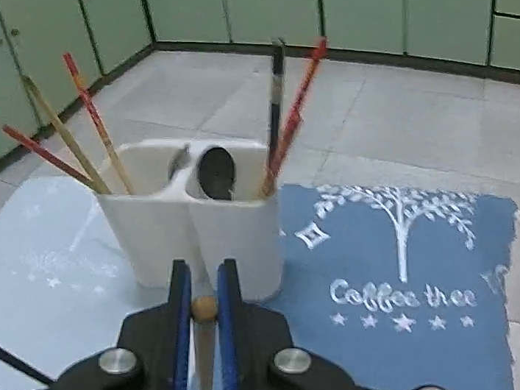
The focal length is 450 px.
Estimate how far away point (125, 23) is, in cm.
216.9
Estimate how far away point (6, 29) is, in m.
1.56
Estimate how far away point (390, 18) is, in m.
1.68
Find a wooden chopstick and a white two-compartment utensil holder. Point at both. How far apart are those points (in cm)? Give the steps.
Wooden chopstick: pixel (84, 96), depth: about 38.5 cm
White two-compartment utensil holder: pixel (166, 222), depth: about 35.6 cm
Difference across the image: about 13.0 cm
Depth difference = 38.5 - 35.6 = 2.9 cm
Distance = sqrt(difference across the image^2 + depth difference^2) = sqrt(13.0^2 + 2.9^2) = 13.3 cm
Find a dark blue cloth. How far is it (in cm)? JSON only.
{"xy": [391, 275], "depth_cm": 38.1}
